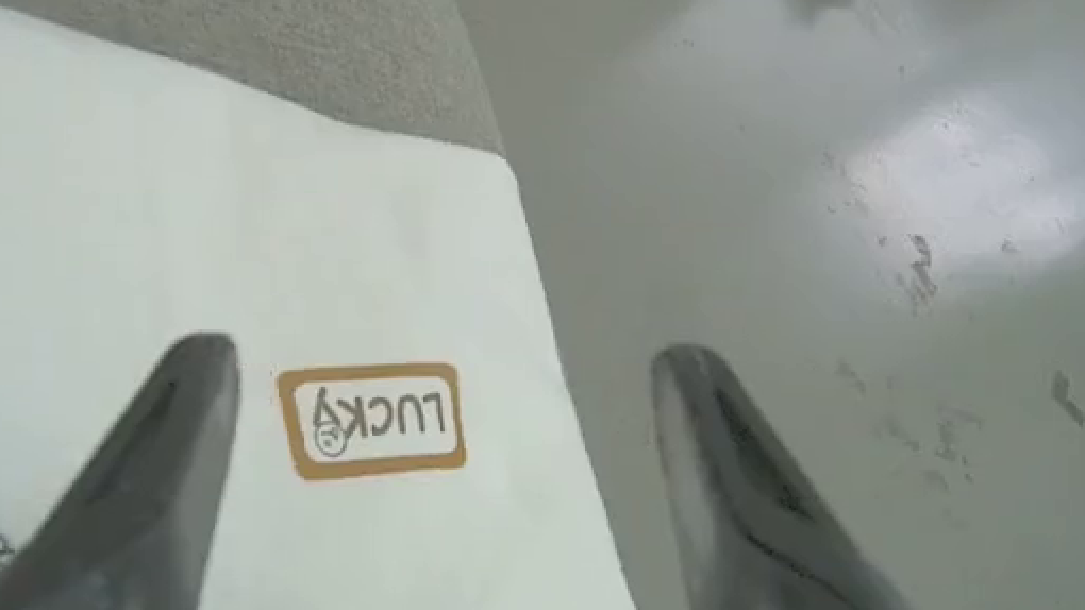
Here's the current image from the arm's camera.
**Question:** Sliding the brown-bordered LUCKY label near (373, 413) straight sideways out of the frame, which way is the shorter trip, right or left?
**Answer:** Left

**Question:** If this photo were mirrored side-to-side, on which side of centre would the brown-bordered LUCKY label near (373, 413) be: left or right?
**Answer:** Right

